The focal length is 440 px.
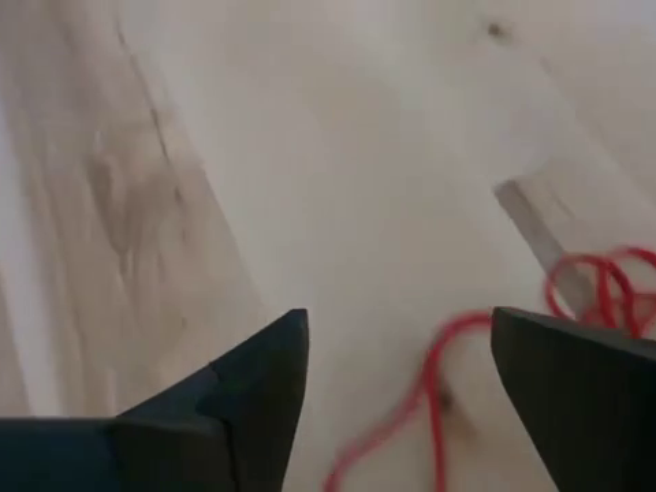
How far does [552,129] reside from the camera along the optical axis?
0.509 feet

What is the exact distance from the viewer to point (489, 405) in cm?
13.3

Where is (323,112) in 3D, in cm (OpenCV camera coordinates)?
(-0.1, -5.2, 17.4)

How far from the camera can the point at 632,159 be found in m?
0.147

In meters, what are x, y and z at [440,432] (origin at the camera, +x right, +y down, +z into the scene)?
(0.035, 0.057, 0.133)

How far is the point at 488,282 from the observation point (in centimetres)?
14.4

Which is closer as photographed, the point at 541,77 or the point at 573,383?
the point at 573,383

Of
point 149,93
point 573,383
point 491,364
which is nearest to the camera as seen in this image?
point 573,383

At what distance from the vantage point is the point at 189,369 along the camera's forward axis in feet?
0.502

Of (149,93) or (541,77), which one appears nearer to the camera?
(541,77)

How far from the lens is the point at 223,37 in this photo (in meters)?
0.193

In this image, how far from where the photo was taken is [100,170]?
7.23 inches

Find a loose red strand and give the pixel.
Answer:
[431, 390]

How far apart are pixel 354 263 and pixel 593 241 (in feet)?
0.265

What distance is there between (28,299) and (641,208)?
0.222 metres

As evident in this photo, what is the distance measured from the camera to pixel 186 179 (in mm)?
175

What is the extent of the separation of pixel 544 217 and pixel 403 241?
0.160 ft

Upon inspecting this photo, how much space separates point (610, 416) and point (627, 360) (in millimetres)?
12
